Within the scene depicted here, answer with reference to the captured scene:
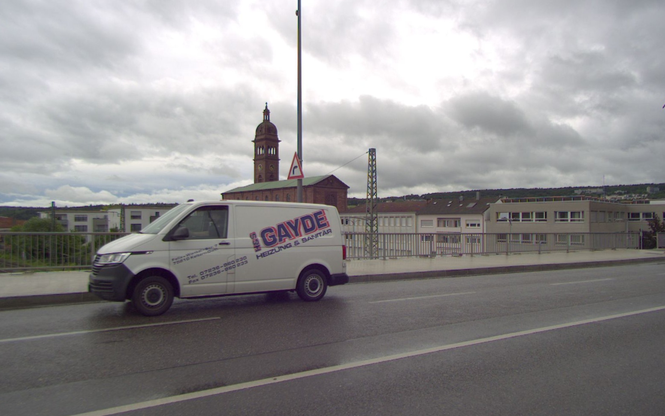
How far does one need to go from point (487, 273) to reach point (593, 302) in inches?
195

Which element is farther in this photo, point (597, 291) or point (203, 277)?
point (597, 291)

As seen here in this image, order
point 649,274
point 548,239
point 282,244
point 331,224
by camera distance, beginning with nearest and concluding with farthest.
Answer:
point 282,244 < point 331,224 < point 649,274 < point 548,239

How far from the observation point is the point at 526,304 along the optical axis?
24.9ft

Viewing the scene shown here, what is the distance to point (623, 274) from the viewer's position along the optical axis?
12263mm

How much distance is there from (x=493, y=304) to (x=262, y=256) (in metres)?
4.20

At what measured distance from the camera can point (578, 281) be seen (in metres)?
11.0

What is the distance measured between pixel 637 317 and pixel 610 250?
1692 cm

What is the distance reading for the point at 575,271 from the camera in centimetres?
1357

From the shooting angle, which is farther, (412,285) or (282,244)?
(412,285)

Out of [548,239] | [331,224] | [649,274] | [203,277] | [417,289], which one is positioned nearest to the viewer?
[203,277]

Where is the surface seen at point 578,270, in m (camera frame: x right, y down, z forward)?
(7.99, 1.96, 13.99)

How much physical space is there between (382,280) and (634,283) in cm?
619

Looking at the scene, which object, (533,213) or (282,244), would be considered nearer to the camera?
(282,244)

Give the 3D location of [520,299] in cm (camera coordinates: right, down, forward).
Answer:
(352, 166, 806)

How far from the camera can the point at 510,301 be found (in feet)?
25.5

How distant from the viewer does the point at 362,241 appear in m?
9.07

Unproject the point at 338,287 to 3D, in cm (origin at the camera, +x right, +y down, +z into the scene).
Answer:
(11, 156, 857)

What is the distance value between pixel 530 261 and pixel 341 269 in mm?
10354

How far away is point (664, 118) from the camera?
23.8m

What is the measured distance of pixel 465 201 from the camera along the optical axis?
7694cm

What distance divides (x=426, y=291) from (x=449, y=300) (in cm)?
128

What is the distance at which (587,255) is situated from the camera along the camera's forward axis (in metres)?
18.6
